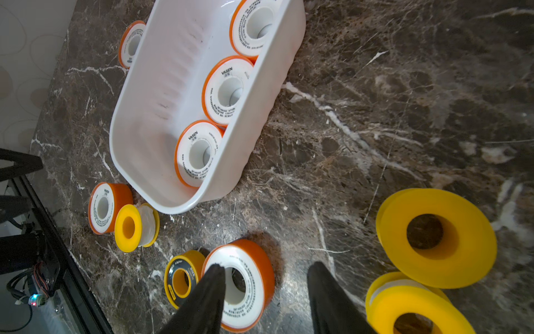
**Question:** The gripper needs to line up with the crisp yellow spool at x=451, y=266; what side-to-side move does that take? [inches] Answer in a sentence.
**Answer:** The side offset from the fingertips to the crisp yellow spool at x=451, y=266 works out to 4.5 inches right.

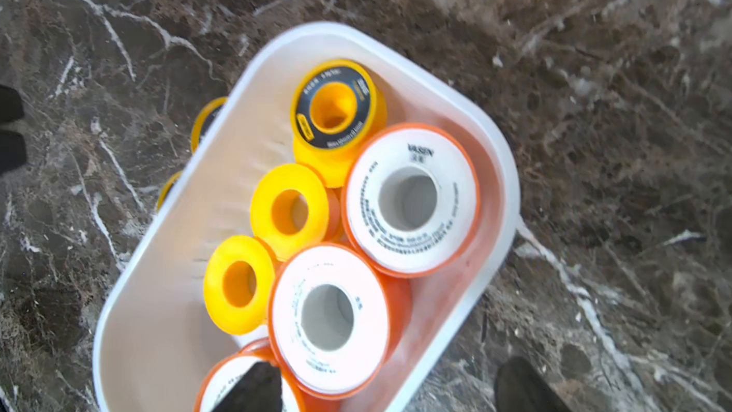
**Question:** The gripper needs to line up with the yellow spool at x=239, y=277; what side-to-side move does that take? [inches] Answer in a sentence.
**Answer:** The side offset from the fingertips to the yellow spool at x=239, y=277 works out to 4.0 inches left.

